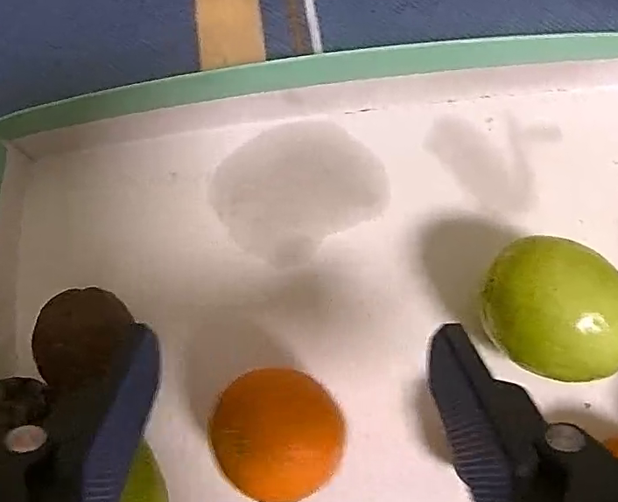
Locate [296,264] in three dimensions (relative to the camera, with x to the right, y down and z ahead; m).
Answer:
(-0.004, 0.004, 0.175)

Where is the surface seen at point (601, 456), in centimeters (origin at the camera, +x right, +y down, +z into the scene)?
(4.6, 3.4, 7.2)

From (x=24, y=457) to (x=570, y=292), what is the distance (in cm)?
12.8

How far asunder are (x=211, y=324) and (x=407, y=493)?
0.08m

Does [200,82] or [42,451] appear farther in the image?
[200,82]

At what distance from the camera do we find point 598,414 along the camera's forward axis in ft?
0.50

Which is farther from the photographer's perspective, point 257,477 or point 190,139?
point 190,139

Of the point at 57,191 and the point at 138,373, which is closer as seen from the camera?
the point at 138,373

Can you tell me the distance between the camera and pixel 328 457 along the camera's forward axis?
0.435 ft

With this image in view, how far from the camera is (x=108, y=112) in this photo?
17.6 cm

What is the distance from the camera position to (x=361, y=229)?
17.6 centimetres

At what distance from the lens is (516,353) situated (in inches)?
5.47

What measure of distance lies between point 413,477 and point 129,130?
154 mm

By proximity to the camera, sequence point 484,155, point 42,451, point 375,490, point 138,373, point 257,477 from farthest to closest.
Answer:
point 484,155
point 375,490
point 257,477
point 138,373
point 42,451

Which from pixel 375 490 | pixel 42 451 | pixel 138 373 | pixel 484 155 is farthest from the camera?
pixel 484 155

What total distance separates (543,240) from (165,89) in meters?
0.13

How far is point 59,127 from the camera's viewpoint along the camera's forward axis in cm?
17.8

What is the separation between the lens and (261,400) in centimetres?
13.4

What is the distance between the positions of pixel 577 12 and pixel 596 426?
0.529 feet

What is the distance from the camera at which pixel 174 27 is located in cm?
19.9

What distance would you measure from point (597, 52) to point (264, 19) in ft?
0.42

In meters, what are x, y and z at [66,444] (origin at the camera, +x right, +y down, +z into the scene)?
(-0.038, 0.032, 0.075)

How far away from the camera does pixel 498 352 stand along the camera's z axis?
0.16m
